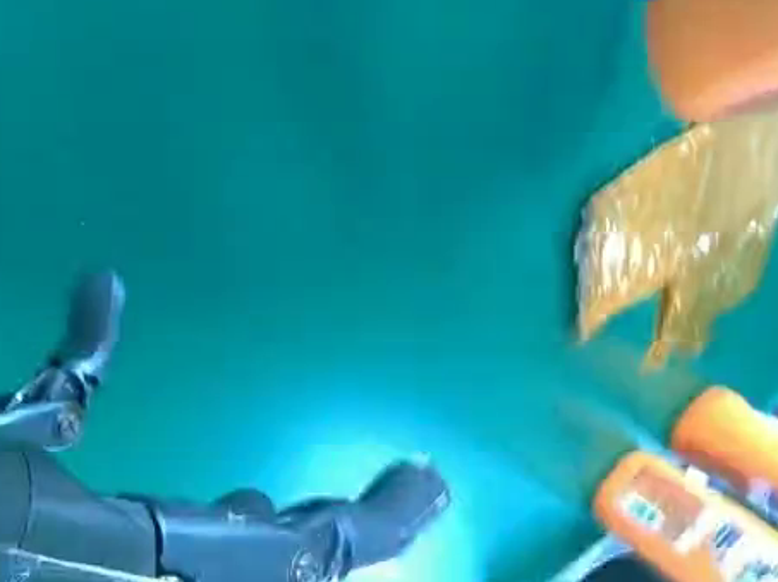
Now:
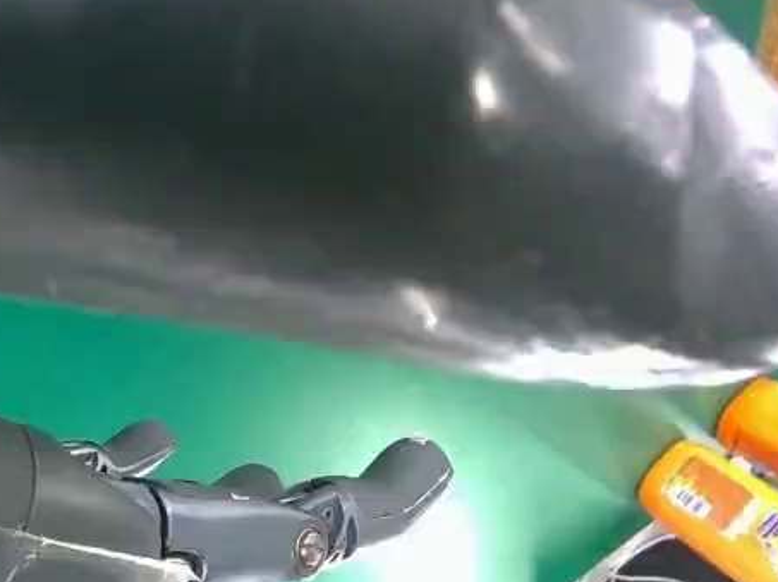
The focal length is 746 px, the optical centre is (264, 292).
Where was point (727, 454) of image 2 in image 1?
[681, 464]
